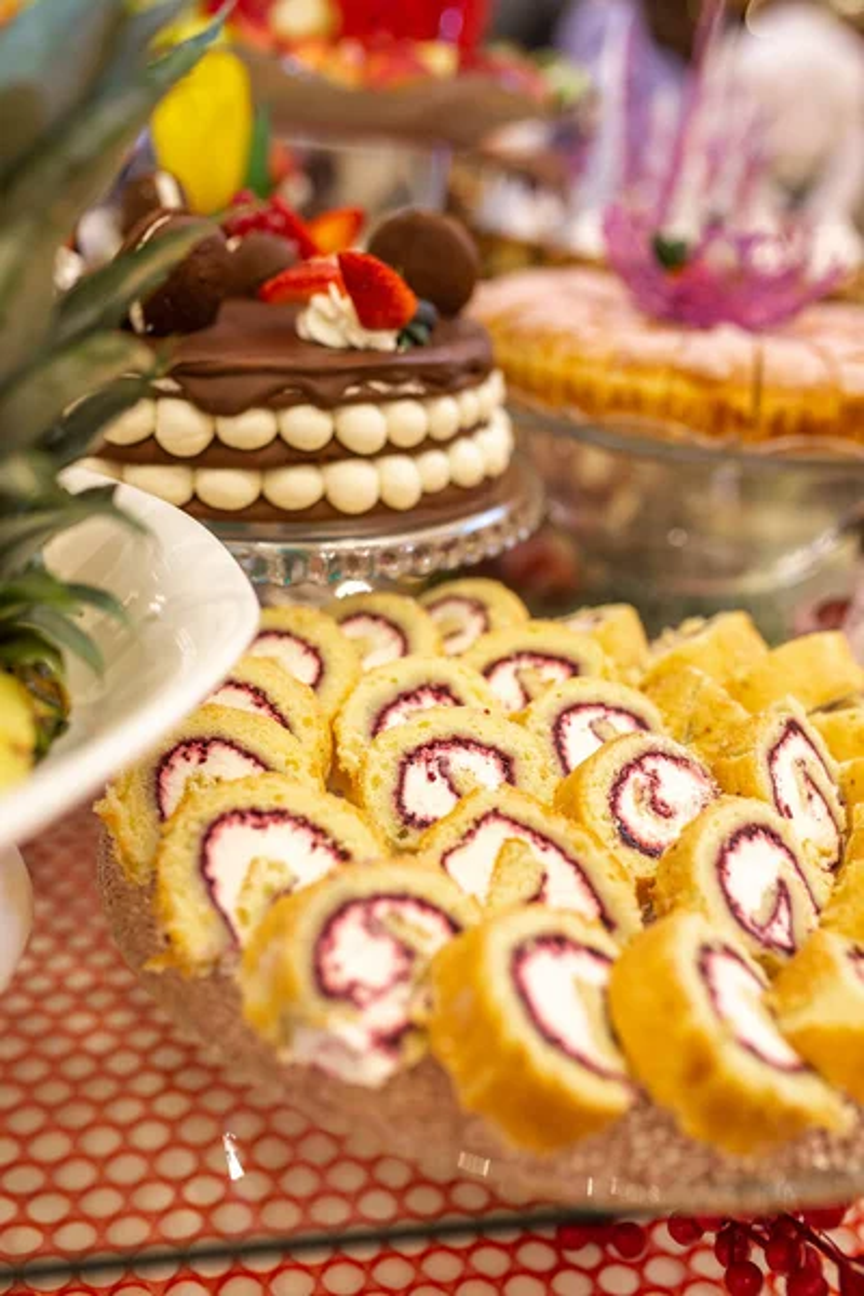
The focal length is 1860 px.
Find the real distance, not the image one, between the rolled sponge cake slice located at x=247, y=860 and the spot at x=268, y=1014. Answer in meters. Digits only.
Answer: 0.055
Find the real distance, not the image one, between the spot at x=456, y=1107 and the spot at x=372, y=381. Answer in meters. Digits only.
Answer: 0.294
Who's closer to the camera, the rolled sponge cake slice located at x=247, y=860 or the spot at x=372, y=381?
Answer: rolled sponge cake slice located at x=247, y=860
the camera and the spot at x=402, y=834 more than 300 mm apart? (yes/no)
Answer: yes
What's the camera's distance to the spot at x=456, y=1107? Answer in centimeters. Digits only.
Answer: 50.1
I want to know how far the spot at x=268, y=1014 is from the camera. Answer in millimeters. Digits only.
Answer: 513
